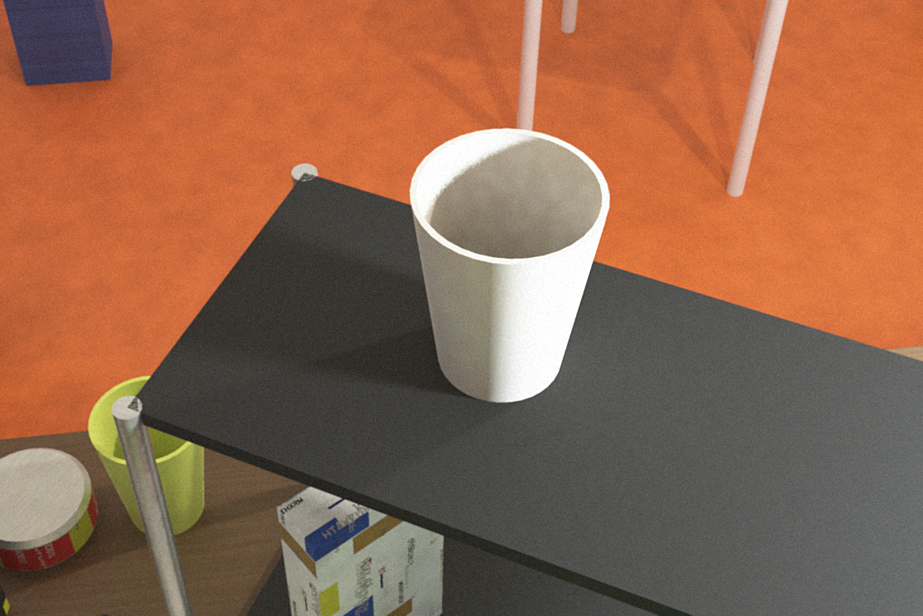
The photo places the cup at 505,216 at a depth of 65 centimetres.
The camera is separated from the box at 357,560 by 78 centimetres.
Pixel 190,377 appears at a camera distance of 66 centimetres.
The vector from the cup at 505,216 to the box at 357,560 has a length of 24 centimetres.
